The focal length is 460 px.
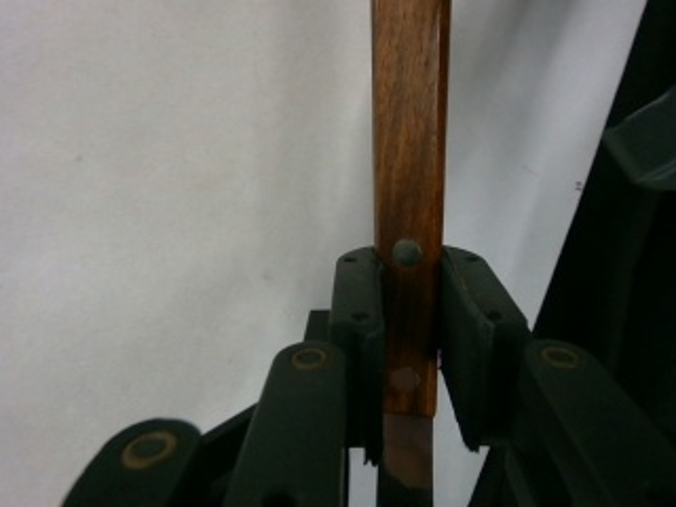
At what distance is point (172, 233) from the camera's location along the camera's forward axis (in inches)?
5.00

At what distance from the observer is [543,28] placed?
0.144 m

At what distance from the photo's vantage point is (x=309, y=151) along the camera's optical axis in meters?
0.133

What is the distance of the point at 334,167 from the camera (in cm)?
13.4

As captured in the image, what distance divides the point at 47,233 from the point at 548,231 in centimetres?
14.7

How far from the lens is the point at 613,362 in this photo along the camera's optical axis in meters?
0.207

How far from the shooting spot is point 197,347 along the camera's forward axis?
0.130 m

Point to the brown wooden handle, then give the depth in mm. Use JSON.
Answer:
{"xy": [408, 159], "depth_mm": 84}

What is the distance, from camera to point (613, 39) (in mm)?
149

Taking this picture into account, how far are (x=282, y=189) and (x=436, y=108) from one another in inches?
2.40

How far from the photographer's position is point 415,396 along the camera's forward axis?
0.093m

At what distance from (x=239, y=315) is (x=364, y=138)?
63 millimetres

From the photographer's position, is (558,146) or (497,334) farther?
(558,146)

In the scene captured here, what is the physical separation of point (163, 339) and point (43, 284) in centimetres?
3.3

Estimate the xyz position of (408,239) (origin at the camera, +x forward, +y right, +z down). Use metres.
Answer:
(0.087, 0.014, -0.003)

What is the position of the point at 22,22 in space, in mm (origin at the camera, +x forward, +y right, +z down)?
(118, -78, -57)

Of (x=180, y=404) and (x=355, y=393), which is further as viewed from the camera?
(x=180, y=404)

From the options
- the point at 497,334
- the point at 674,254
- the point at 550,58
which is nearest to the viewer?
the point at 497,334
